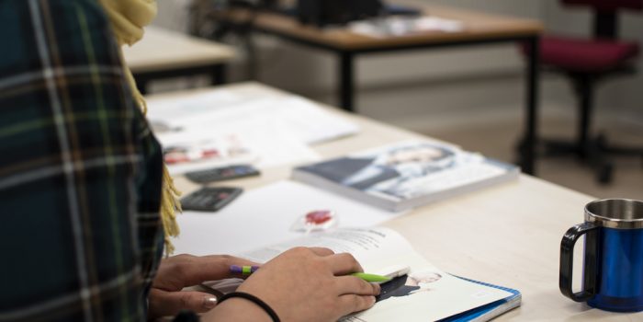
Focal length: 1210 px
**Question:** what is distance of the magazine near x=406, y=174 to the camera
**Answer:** 1.54 m.

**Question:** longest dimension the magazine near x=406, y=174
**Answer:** 0.29 m.

